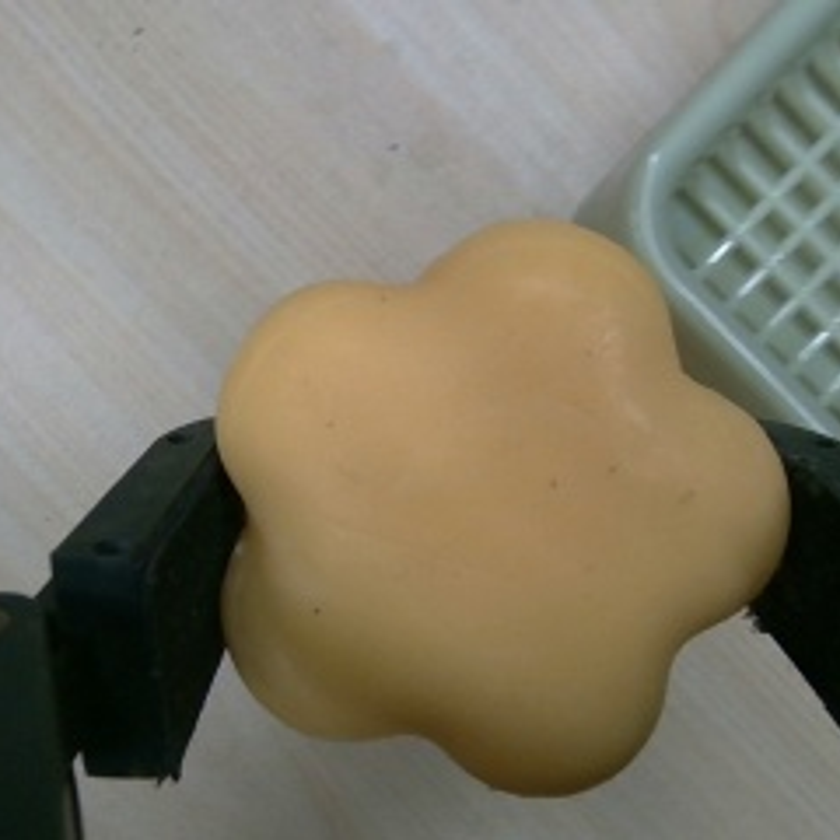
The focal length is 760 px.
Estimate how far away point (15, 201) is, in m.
0.157
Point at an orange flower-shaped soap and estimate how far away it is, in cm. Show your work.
Location: (519, 498)
Edge pixels: (249, 518), (784, 498)
Apparent size = sqrt((784 - 249)**2 + (518 - 498)**2) = 535 px
Physical size ~ 5.6 cm
Distance from the camera = focal length * physical size / apparent size = 760 * 5.6 / 535 = 8.0 cm
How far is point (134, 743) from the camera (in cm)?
7.0
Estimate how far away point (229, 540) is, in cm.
8.7
